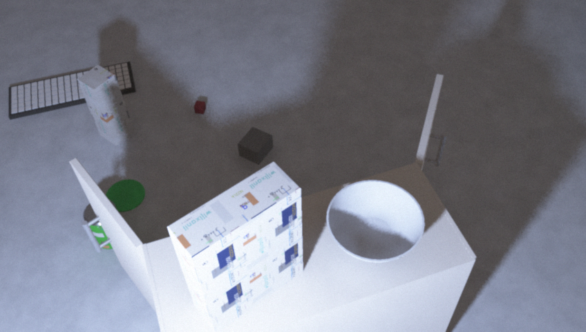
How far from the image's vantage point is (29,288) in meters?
1.349

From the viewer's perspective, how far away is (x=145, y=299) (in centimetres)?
132.3

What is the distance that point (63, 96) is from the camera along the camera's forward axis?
5.632 ft

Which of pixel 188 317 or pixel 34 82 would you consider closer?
pixel 188 317

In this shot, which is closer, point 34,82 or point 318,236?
point 318,236

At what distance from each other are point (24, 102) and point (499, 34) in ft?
4.764

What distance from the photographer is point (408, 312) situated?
1.003 m

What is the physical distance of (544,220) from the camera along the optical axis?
1.427 metres

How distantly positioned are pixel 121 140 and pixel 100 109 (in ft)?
0.449

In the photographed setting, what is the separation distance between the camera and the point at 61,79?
1.762 m

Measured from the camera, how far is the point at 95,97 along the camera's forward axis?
1.474 m

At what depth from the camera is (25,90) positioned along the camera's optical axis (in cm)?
173.7

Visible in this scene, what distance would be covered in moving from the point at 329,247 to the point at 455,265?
19.9cm

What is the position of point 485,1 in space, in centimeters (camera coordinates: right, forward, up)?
(64.1, 197.6, 54.9)

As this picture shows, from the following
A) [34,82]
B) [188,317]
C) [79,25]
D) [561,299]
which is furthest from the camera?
[79,25]

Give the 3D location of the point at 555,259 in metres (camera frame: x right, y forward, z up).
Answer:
(0.601, 1.360, -0.213)

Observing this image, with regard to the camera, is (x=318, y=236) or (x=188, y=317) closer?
(x=188, y=317)

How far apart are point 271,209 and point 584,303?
0.891 meters

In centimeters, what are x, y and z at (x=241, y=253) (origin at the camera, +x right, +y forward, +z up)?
(-6.6, 76.4, -11.3)

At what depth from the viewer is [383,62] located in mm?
1798

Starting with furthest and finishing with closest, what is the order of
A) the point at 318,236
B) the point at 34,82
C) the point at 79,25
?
the point at 79,25 → the point at 34,82 → the point at 318,236

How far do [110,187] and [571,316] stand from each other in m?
1.124

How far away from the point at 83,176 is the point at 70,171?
54.4 cm
